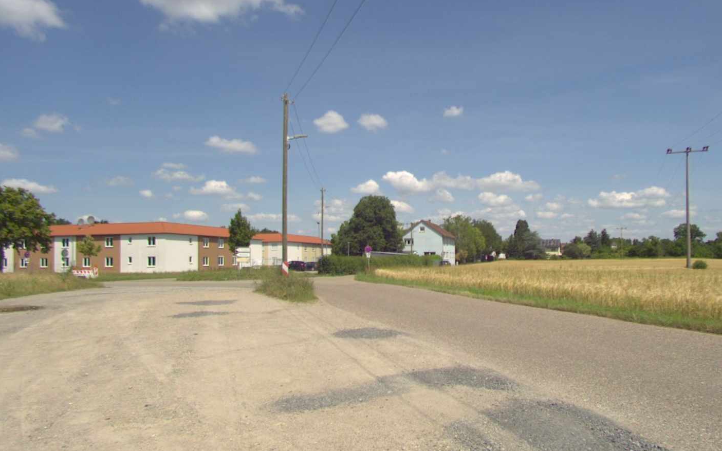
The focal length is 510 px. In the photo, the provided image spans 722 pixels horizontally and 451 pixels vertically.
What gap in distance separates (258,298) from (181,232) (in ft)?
202

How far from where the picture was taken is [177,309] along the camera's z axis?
53.8 feet

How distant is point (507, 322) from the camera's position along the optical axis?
10.6 meters

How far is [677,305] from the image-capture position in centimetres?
1123

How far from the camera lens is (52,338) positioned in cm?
1067

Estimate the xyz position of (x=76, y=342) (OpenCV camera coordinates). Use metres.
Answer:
(-5.47, 2.21, 10.10)

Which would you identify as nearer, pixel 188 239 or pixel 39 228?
pixel 39 228

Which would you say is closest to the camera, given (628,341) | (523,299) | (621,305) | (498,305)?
(628,341)

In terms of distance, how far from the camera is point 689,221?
52.1 metres

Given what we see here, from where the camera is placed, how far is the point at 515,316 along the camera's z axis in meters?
11.6

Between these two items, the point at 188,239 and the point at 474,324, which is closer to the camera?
the point at 474,324

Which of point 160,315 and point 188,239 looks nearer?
point 160,315

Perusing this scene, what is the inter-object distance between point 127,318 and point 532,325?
1055cm

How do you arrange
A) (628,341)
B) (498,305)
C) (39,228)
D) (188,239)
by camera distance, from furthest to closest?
(188,239) → (39,228) → (498,305) → (628,341)

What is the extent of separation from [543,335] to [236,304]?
11.7 m

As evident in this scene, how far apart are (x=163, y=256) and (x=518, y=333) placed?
69.9 meters

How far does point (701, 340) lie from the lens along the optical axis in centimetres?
769

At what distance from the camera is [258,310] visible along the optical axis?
1538cm

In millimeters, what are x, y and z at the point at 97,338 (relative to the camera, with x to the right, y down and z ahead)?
(-5297, 2224, 10551)

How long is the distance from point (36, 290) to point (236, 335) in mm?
24435

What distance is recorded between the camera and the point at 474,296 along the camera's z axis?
57.0 feet

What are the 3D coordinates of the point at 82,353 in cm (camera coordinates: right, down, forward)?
(-470, 211, 884)

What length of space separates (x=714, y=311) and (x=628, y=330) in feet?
9.26
